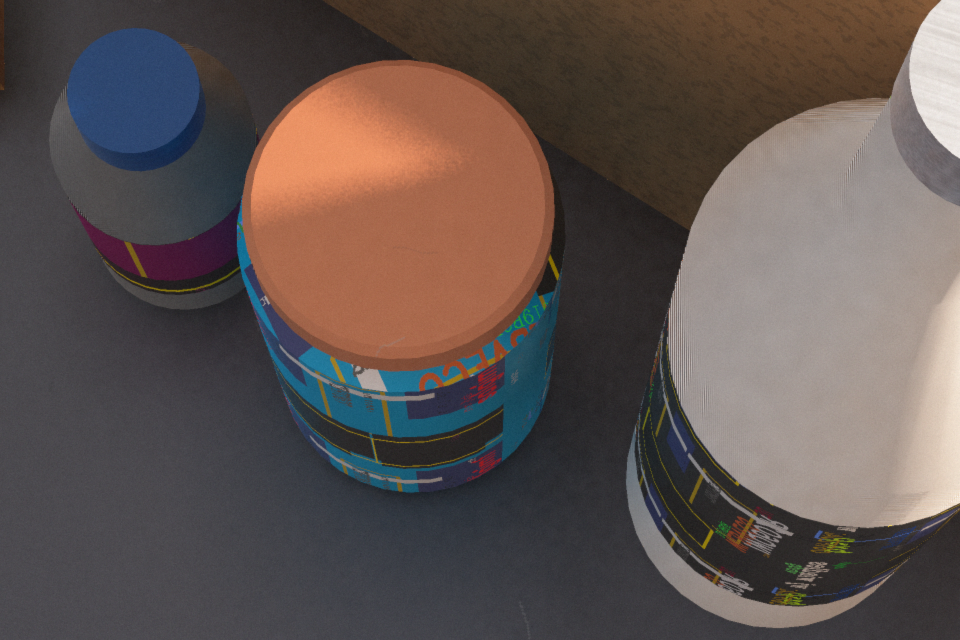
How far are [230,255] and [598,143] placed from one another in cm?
9.9

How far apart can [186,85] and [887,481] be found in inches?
7.77

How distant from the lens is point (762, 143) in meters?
0.454

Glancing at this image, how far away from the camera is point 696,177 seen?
610mm

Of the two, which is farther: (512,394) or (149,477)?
(149,477)

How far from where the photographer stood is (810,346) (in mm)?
421

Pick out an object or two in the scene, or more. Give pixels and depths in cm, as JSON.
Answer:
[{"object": "jar", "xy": [405, 271], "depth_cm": 50.2}]

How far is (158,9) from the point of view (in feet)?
2.189

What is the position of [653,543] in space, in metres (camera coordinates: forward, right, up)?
(0.609, 0.043, -0.056)

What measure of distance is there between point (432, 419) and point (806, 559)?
8.9 centimetres

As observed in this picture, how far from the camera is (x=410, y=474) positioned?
60.4cm

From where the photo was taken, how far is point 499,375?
1.745ft

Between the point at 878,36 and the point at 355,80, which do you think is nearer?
the point at 878,36

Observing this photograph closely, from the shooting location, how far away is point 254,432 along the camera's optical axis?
63.7 centimetres

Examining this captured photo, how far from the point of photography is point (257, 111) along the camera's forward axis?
660 mm

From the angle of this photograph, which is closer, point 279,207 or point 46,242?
point 279,207

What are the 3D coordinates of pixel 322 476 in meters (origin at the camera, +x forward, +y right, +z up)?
(0.634, -0.041, -0.041)

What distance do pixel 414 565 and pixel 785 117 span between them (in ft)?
0.534
